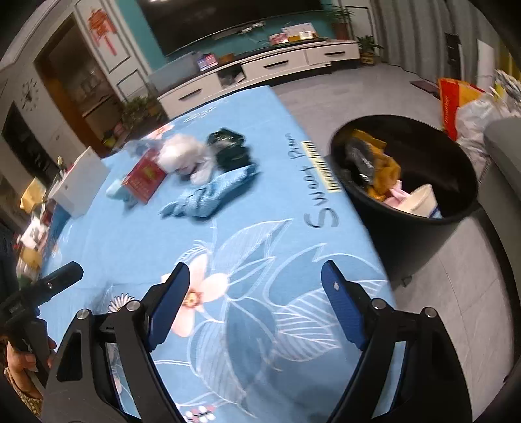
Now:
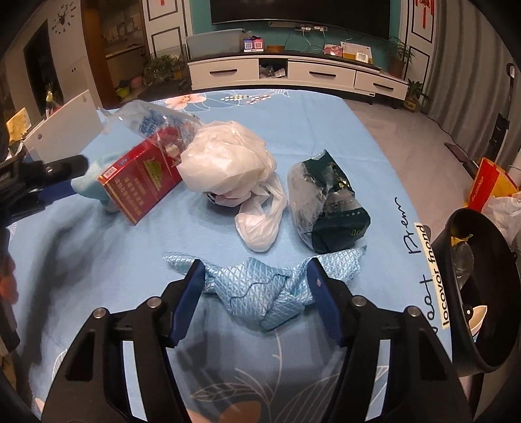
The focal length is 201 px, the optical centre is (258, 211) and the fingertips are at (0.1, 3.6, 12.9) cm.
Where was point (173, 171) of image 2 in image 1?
[160, 171]
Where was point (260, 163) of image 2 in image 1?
[192, 147]
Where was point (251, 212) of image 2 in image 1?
[196, 171]
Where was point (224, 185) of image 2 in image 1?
[177, 163]
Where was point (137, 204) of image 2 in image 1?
[145, 192]
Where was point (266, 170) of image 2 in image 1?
[198, 149]
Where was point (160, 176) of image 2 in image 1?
[153, 174]
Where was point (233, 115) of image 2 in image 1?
[191, 129]
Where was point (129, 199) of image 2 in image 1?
[140, 190]
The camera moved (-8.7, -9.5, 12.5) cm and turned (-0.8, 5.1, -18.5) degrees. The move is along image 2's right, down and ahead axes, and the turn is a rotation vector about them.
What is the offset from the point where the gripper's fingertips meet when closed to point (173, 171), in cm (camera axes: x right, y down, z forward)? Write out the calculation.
Same point in image 1: (160, 171)
Lens distortion: too large to triangulate
Depth by eye ≈ 18.6 cm
Right of the camera ≈ -8.5 cm
Down from the camera ≈ -4.0 cm
From the fingertips = (right, down, depth) - fingertips = (-8.5, -4.0, 18.6) - (0.1, 3.6, 12.9) = (-8.6, -7.6, 5.7) cm
Between the fingers? no
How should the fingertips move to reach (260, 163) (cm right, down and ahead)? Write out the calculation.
Same point in image 1: (192, 147)
Lens distortion: too large to triangulate
Depth by eye ≈ 14.3 cm
Right of the camera = (x - centre x) · depth / focal length = (260 - 258) · 14.3 / 201 = 0.1 cm
Down from the camera = (y - centre y) · depth / focal length = (163 - 211) · 14.3 / 201 = -3.4 cm
From the fingertips = (right, down, depth) - fingertips = (0.1, -3.4, 14.3) - (0.1, 3.6, 12.9) = (0.0, -7.0, 1.4) cm
Between the fingers? no
